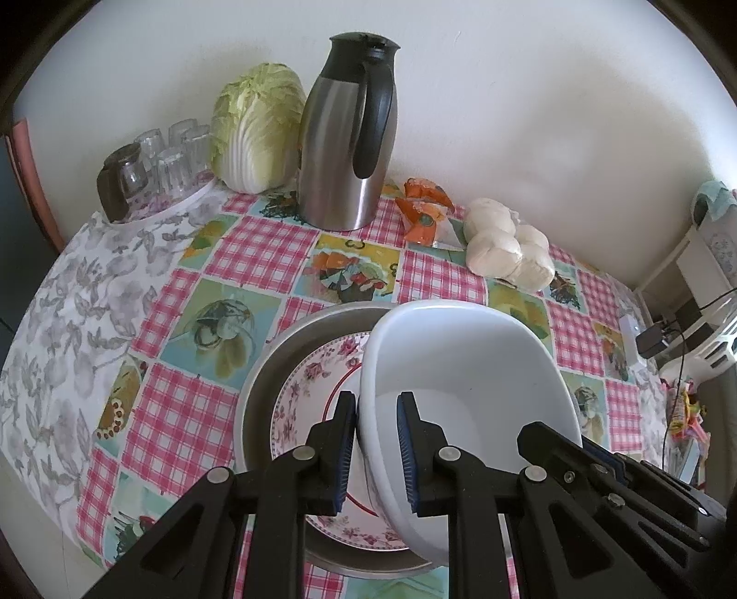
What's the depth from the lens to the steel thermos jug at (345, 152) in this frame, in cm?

The steel thermos jug at (345, 152) sits about 29.4 centimeters away.

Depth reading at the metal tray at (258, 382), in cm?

Roughly 20.2 centimeters.

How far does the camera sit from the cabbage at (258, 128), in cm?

It's 28.3 centimeters away.

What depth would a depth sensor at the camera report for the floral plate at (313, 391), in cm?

Somewhere near 22.7 centimeters.

